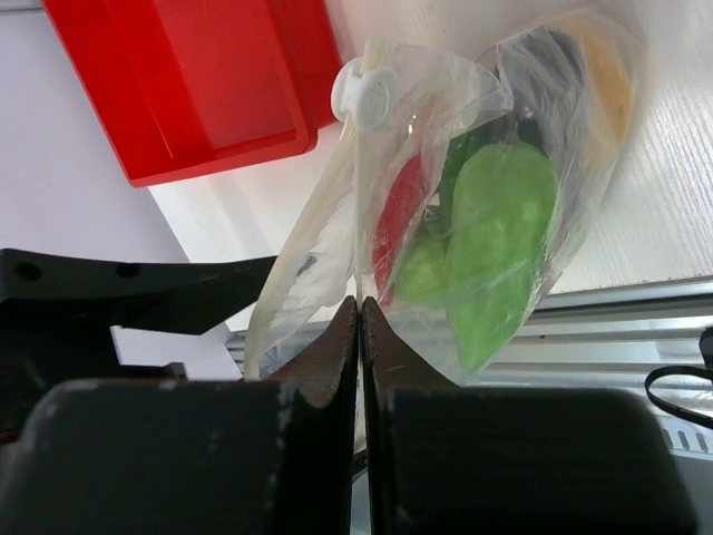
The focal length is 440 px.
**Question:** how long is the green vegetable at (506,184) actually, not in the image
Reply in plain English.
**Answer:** The true length of the green vegetable at (506,184), not its pixel size, is 11.0 centimetres.

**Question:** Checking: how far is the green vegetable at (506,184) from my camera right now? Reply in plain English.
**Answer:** From where the picture was taken, the green vegetable at (506,184) is about 20.7 centimetres away.

